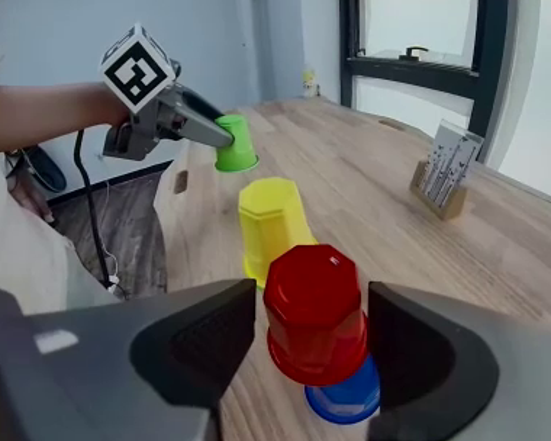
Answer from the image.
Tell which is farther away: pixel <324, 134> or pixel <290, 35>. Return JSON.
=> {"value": "pixel <290, 35>"}
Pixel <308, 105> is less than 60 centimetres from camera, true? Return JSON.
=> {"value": false}
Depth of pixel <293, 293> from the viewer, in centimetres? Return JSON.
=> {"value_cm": 10.1}
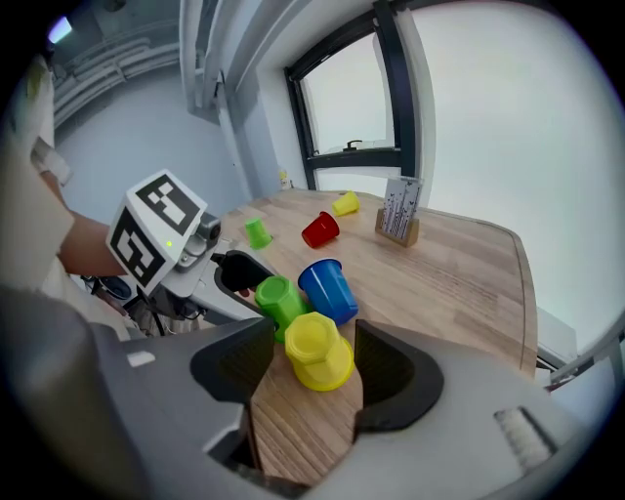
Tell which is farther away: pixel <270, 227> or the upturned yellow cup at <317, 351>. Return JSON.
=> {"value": "pixel <270, 227>"}
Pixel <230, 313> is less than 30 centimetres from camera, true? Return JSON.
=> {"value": true}
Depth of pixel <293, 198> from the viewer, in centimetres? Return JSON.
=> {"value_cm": 83.0}
